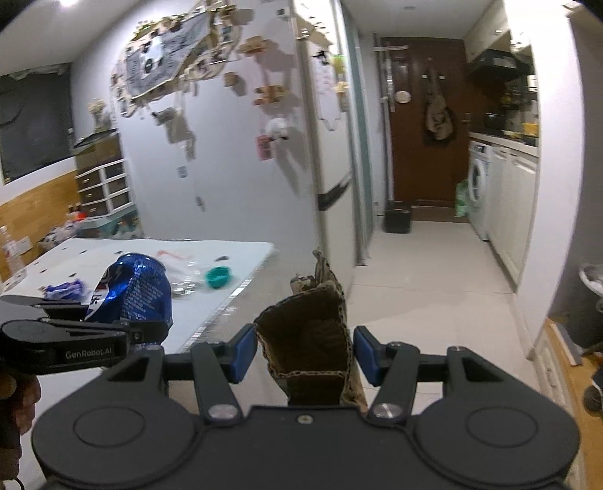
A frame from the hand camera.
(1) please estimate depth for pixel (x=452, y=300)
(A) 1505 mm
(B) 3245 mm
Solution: (A) 1505 mm
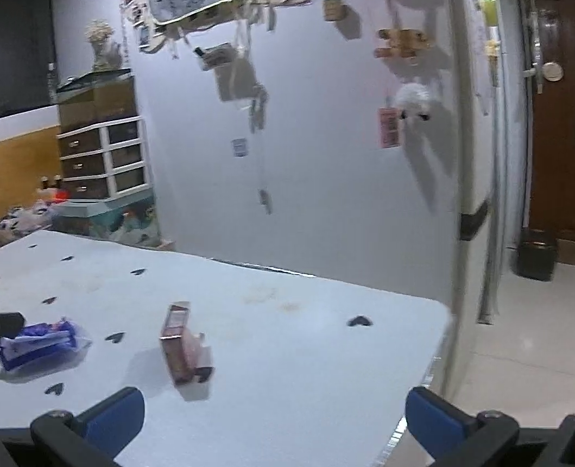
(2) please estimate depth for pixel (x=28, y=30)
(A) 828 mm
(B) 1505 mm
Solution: (B) 1505 mm
